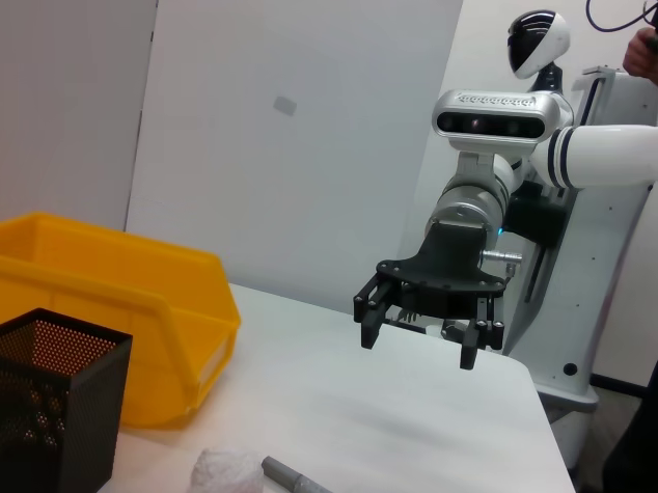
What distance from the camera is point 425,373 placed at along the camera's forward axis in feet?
2.433

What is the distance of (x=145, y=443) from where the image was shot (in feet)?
1.617

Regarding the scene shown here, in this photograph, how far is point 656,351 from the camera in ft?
9.145

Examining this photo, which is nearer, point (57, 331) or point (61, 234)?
point (57, 331)

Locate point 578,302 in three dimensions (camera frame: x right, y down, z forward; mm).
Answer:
(793, 179, 2033)

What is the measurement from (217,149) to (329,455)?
1.677 feet

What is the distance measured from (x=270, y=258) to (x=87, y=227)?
1.176 feet

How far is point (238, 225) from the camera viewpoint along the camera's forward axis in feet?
3.034

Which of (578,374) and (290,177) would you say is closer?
(290,177)

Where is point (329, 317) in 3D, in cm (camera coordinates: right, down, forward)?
(0.1, 9.6, 85.4)

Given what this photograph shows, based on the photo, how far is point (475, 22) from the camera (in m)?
2.428

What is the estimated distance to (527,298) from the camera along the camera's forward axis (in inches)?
82.37

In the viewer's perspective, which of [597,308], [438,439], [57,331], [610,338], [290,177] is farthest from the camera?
[610,338]

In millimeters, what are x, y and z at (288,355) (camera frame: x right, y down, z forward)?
(-46, 122, 707)

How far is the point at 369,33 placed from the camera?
0.846m

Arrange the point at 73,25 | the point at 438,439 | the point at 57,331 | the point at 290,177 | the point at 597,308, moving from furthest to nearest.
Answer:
the point at 597,308
the point at 290,177
the point at 73,25
the point at 438,439
the point at 57,331

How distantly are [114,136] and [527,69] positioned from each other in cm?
160.1

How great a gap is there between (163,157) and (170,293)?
36.3 centimetres

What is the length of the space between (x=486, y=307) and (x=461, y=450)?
195mm

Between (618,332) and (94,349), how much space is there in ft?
9.095

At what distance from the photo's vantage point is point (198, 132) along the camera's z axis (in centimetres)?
89.9

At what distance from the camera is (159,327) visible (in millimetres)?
477

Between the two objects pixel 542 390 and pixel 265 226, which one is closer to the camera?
pixel 265 226
